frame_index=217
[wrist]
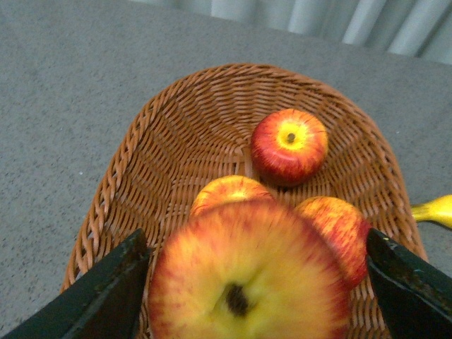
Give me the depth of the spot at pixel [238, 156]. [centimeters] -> 30.0 centimetres
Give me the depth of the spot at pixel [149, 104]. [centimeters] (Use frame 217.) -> 26.5 centimetres
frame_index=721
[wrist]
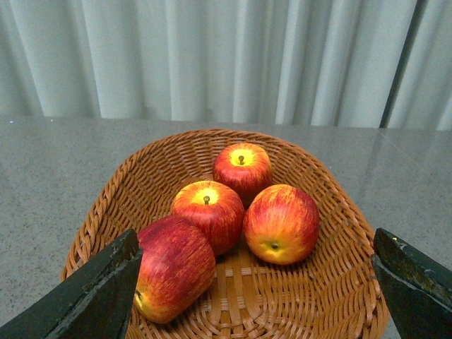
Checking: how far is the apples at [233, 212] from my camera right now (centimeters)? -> 25.0 centimetres
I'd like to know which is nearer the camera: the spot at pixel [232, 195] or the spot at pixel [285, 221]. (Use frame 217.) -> the spot at pixel [285, 221]
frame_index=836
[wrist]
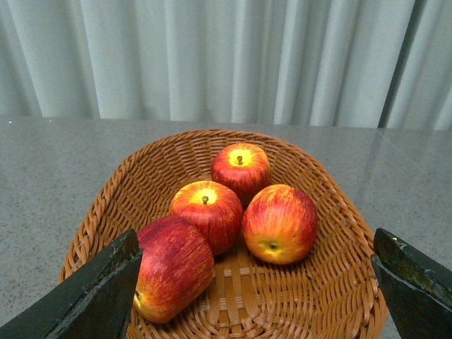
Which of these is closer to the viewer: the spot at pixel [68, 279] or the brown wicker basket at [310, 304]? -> the spot at pixel [68, 279]
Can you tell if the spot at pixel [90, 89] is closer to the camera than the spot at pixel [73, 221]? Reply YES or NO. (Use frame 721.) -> NO
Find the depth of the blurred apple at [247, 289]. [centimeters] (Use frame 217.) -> 8.2 centimetres
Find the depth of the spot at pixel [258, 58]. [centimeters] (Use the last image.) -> 59.4 centimetres
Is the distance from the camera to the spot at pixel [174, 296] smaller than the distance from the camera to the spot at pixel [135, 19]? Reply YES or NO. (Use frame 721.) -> YES
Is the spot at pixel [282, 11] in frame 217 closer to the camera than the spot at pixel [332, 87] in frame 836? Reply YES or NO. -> YES
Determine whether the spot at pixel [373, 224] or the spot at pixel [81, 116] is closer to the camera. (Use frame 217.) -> the spot at pixel [373, 224]
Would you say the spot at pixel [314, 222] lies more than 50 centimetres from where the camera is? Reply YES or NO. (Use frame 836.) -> NO
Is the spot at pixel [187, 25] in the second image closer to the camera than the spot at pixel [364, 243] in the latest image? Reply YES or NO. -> NO
